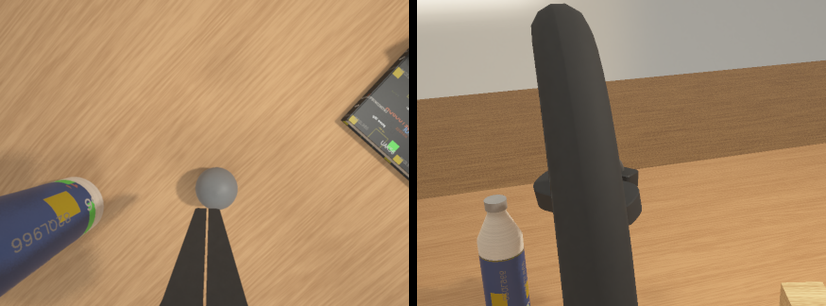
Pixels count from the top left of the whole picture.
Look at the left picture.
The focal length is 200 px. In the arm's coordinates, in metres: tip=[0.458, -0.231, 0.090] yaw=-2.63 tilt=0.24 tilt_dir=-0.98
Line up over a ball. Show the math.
Ball: pixel (216, 188)
Spot straight below the gripper: (209, 186)
Gap right in the picture: about 0.006 m
Gap up in the picture: about -0.001 m
Picture right, in the arm's axes = (cos(yaw), sin(yaw)) = (cos(-2.63), sin(-2.63)) = (-0.872, -0.490)
Picture up, in the arm's axes = (-sin(yaw), cos(yaw)) = (0.490, -0.872)
Move = gap right * picture right + gap up * picture up = 0.006 * (-0.872, -0.490) + (-0.001) * (0.490, -0.872) = (-0.006, -0.002) m
New position = tip + move = (0.458, -0.231) + (-0.006, -0.002) = (0.452, -0.233) m
Length of the move = sqrt((-0.006)^2 + (-0.002)^2) = 0.006 m
Lined up before moving (within 0.02 m)? 0.006 < 0.02, so yes
